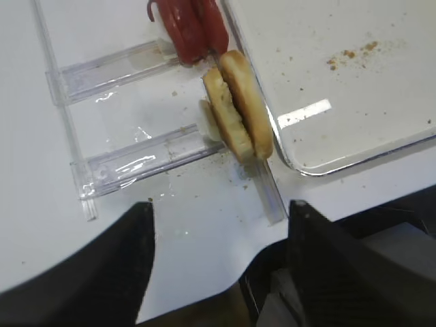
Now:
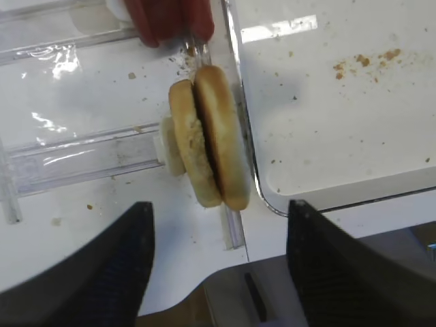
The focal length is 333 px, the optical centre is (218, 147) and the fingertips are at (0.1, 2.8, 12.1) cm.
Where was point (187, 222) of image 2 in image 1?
[232, 203]
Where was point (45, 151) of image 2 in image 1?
[114, 158]
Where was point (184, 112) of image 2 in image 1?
[214, 78]
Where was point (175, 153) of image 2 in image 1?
[213, 123]
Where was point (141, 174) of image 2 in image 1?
[188, 166]
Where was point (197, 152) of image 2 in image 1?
[227, 104]
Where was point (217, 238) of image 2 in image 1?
[259, 214]
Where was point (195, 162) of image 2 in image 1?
[227, 110]
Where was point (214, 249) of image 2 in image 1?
[258, 226]
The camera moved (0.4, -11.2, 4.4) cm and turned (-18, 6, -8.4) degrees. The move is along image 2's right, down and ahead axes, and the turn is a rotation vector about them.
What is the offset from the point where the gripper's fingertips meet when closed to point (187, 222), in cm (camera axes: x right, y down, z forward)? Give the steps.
Match in image 1: (232, 203)
Lens distortion: small
With the camera's turn undone = (232, 203) rotated by (18, -6, 8.4) degrees = (196, 97)
Disparity in y = 97 - 222 = -125 px
Pixels from centre = 97 - 147 = -50 px
Depth = (focal length * move down - pixels from centre * move ahead) / disparity = (333 * (-11.2) - (-50) * 4.4) / (-125) = (-3729.6 - (-220)) / (-125) = -3509.6 / (-125) = 28.1 cm
Right of the camera = (x - centre x) * depth / focal length = (187 - 218) * 28.1 / 333 = -2.6 cm
Down from the camera = (y - centre y) * depth / focal length = (222 - 147) * 28.1 / 333 = 6.3 cm
From the fingertips = (right, down, depth) - fingertips = (-2.6, 6.3, 28.1) - (0.1, 2.8, 12.1) = (-2.7, 3.5, 16.0) cm
Between the fingers? no
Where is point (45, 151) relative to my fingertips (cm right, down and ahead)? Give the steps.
Match in image 1: (114, 158)
Lens distortion: small
With the camera's turn undone = (114, 158) rotated by (18, -6, 8.4) degrees = (75, 29)
Disparity in y = 29 - 151 = -122 px
Pixels from centre = 29 - 147 = -118 px
Depth = (focal length * move down - pixels from centre * move ahead) / disparity = (333 * (-11.2) - (-118) * 4.4) / (-122) = (-3729.6 - (-519.2)) / (-122) = -3210.4 / (-122) = 26.3 cm
Right of the camera ≈ -13.5 cm
Down from the camera ≈ 0.3 cm
From the fingertips = (right, down, depth) - fingertips = (-13.5, 0.3, 26.3) - (0.1, 2.8, 12.1) = (-13.6, -2.5, 14.2) cm
Between the fingers? no
